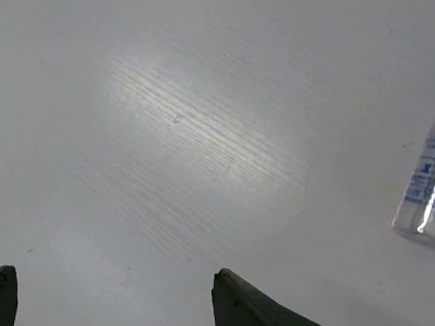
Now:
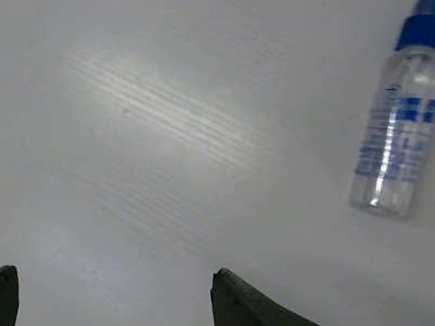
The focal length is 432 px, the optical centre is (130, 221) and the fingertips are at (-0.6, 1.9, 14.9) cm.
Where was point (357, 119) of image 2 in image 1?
[411, 147]
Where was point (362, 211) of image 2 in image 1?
[406, 238]
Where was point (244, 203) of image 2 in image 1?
[288, 218]
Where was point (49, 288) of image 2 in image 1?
[79, 283]
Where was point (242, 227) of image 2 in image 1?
[283, 242]
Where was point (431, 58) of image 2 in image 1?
out of view
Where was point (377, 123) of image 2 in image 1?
[432, 153]
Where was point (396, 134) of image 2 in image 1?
out of view
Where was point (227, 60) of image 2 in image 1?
[284, 78]
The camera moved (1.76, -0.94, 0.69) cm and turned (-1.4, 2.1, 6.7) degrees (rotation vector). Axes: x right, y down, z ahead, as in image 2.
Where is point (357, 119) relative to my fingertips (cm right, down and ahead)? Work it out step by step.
In image 1: (411, 147)
Lens distortion: small
With the camera's turn undone = (411, 147) rotated by (1.4, -2.1, -6.7) degrees = (380, 107)
Shift in x = 380 - 357 = 23 px
Pixels from centre = 380 - 130 = 250 px
Depth = (focal length * move right - pixels from centre * move ahead) / shift = (432 * 1.76 - 250 * 0.69) / 23 = (760.32 - 172.5) / 23 = 587.82 / 23 = 25.6 cm
Right of the camera ≈ 13.6 cm
Down from the camera ≈ -6.1 cm
Offset = (right, down, depth) - fingertips = (13.6, -6.1, 25.6) - (-0.6, 1.9, 14.9) = (14.2, -8.0, 10.7) cm
Between the fingers? no
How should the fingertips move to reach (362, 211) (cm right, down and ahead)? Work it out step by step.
In image 1: (406, 238)
Lens distortion: small
With the camera's turn undone = (406, 238) rotated by (1.4, -2.1, -6.7) degrees = (384, 197)
Shift in x = 384 - 362 = 22 px
Pixels from centre = 384 - 130 = 254 px
Depth = (focal length * move right - pixels from centre * move ahead) / shift = (432 * 1.76 - 254 * 0.69) / 22 = (760.32 - 175.26) / 22 = 585.06 / 22 = 26.6 cm
Right of the camera = (x - centre x) * depth / focal length = (362 - 130) * 26.6 / 432 = 14.3 cm
Down from the camera = (y - centre y) * depth / focal length = (211 - 221) * 26.6 / 432 = -0.6 cm
Offset = (right, down, depth) - fingertips = (14.3, -0.6, 26.6) - (-0.6, 1.9, 14.9) = (14.9, -2.5, 11.7) cm
Between the fingers? no
